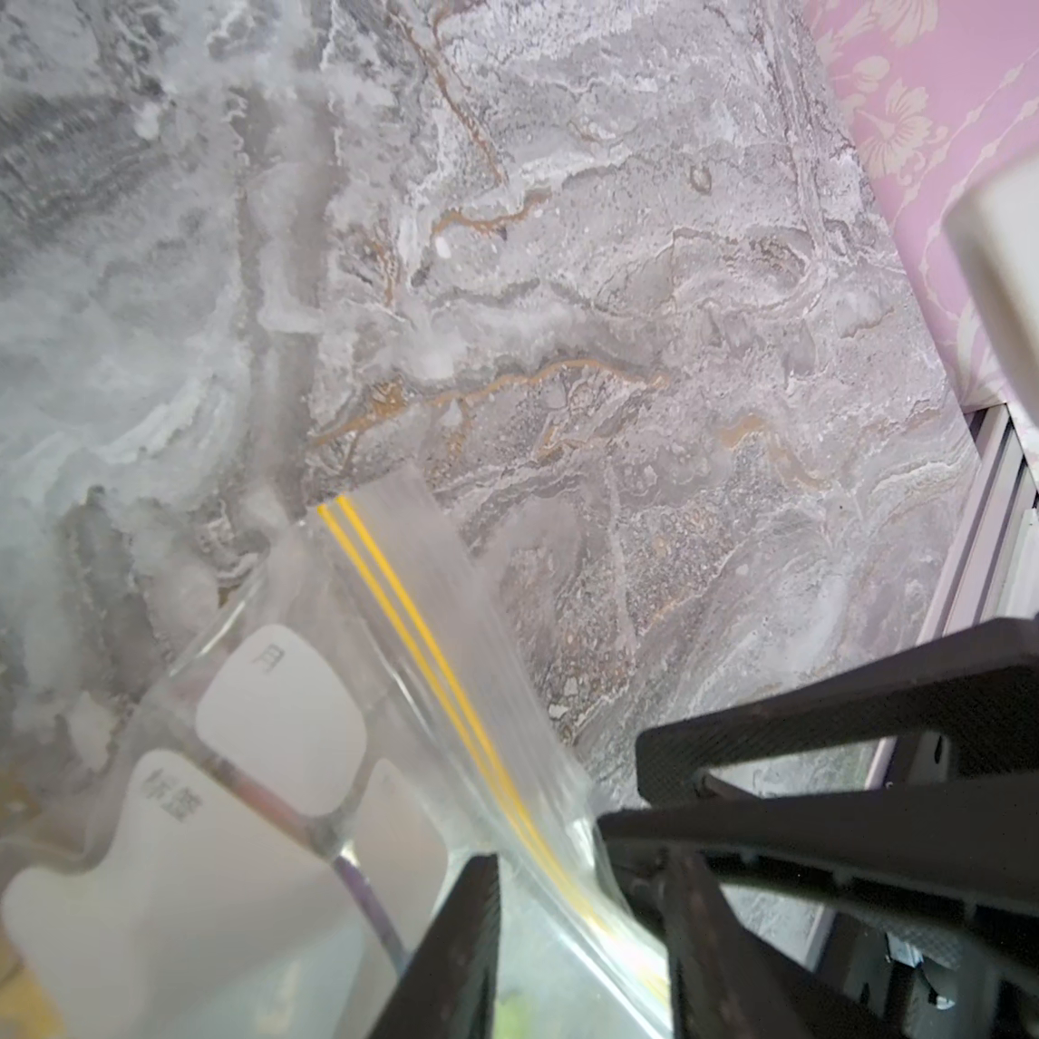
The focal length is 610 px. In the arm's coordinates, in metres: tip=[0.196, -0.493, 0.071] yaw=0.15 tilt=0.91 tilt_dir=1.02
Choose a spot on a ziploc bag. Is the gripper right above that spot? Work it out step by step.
Ziploc bag: at (221, 954)
Spot straight below the gripper: (426, 810)
Gap right in the picture: about -0.046 m
Gap up in the picture: about -0.003 m
Picture right, in the arm's axes = (cos(yaw), sin(yaw)) = (cos(0.15), sin(0.15)) = (0.989, 0.149)
Picture up, in the arm's axes = (-sin(yaw), cos(yaw)) = (-0.149, 0.989)
Move = gap right * picture right + gap up * picture up = -0.046 * (0.989, 0.149) + (-0.003) * (-0.149, 0.989) = (-0.045, -0.010) m
New position = tip + move = (0.196, -0.493) + (-0.045, -0.010) = (0.151, -0.503) m
Length of the move = sqrt((-0.045)^2 + (-0.010)^2) = 0.046 m
Lined up (within 0.02 m)? 0.046 >= 0.02, so no
